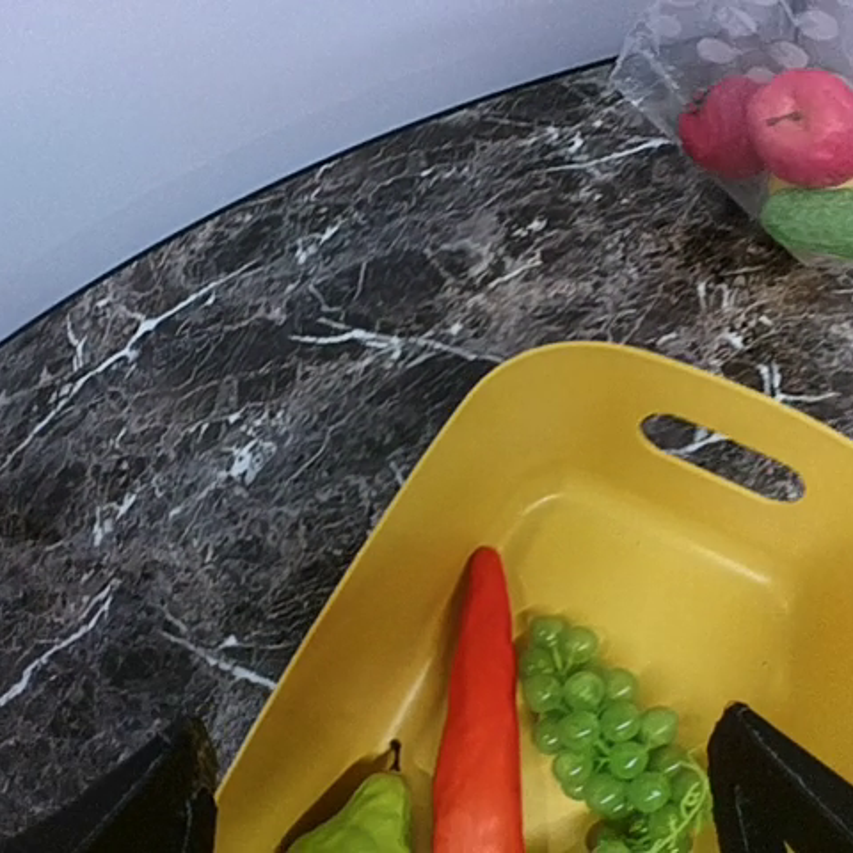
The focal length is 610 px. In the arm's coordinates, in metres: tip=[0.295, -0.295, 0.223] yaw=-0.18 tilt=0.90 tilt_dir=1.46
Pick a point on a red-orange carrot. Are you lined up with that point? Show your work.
Red-orange carrot: pixel (478, 756)
Where the gripper would land if lowered vertically: (498, 732)
Gap right in the image ≈ -0.009 m
Gap up in the image ≈ -0.011 m
Image right, in the arm's axes = (cos(yaw), sin(yaw)) = (cos(-0.18), sin(-0.18)) = (0.984, -0.179)
Image up, in the arm's axes = (-sin(yaw), cos(yaw)) = (0.179, 0.984)
Move = gap right · image right + gap up · image up = -0.009 · (0.984, -0.179) + (-0.011) · (0.179, 0.984) = (-0.011, -0.009) m
Goal = tip + move = (0.295, -0.295) + (-0.011, -0.009) = (0.284, -0.304) m
Length of the move = √((-0.011)² + (-0.009)²) = 0.014 m
Lined up (within 0.02 m)? 0.014 < 0.02, so yes
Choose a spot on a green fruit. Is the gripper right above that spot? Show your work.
Green fruit: pixel (839, 223)
Where the gripper would land if lowered vertically: (498, 732)
Gap right in the image ≈ 0.217 m
Gap up in the image ≈ 0.247 m
Image right, in the arm's axes = (cos(yaw), sin(yaw)) = (cos(-0.18), sin(-0.18)) = (0.984, -0.179)
Image up, in the arm's axes = (-sin(yaw), cos(yaw)) = (0.179, 0.984)
Move = gap right · image right + gap up · image up = 0.217 · (0.984, -0.179) + 0.247 · (0.179, 0.984) = (0.258, 0.204) m
Goal = tip + move = (0.295, -0.295) + (0.258, 0.204) = (0.553, -0.091) m
Length of the move = √(0.258² + 0.204²) = 0.329 m
Lined up (within 0.02 m)? 0.329 ≥ 0.02, so no
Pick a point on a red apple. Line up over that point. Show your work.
Red apple: pixel (807, 116)
Where the gripper would land if lowered vertically: (498, 732)
Gap right in the image ≈ 0.195 m
Gap up in the image ≈ 0.286 m
Image right, in the arm's axes = (cos(yaw), sin(yaw)) = (cos(-0.18), sin(-0.18)) = (0.984, -0.179)
Image up, in the arm's axes = (-sin(yaw), cos(yaw)) = (0.179, 0.984)
Move = gap right · image right + gap up · image up = 0.195 · (0.984, -0.179) + 0.286 · (0.179, 0.984) = (0.243, 0.247) m
Goal = tip + move = (0.295, -0.295) + (0.243, 0.247) = (0.538, -0.048) m
Length of the move = √(0.243² + 0.247²) = 0.346 m
Lined up before moving (within 0.02 m)? 0.346 ≥ 0.02, so no
